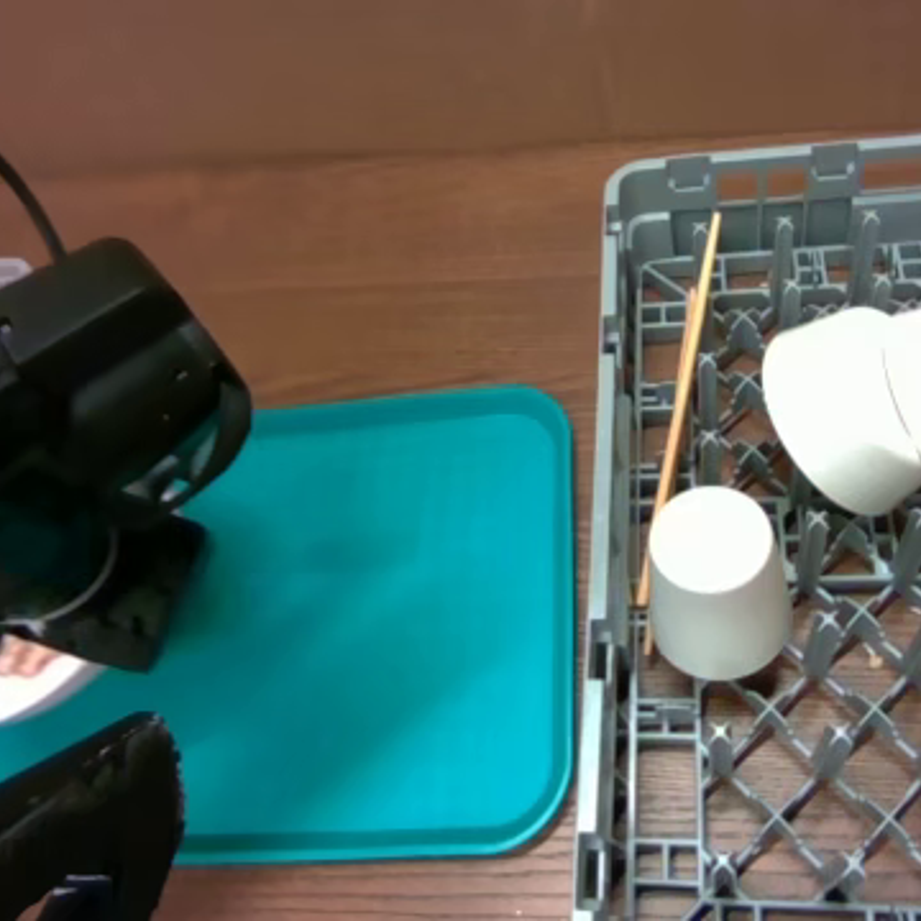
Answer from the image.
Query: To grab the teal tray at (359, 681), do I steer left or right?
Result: left
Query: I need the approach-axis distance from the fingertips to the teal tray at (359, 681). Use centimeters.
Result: 33.1 cm
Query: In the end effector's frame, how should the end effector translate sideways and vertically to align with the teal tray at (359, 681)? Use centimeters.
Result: left: 13.2 cm / down: 26.4 cm
